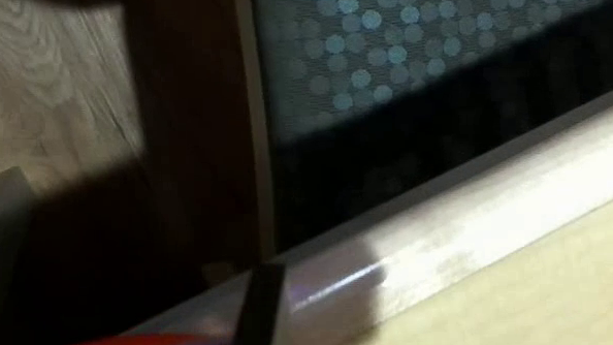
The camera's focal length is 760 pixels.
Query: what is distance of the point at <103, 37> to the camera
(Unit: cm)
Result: 101.3cm
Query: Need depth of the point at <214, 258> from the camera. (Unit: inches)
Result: 43.5in
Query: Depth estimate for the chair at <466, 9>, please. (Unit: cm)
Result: 60.7cm
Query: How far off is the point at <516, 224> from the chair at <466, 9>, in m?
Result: 0.358m
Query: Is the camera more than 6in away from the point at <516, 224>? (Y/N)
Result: Y
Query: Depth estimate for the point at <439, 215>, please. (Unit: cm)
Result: 28.5cm
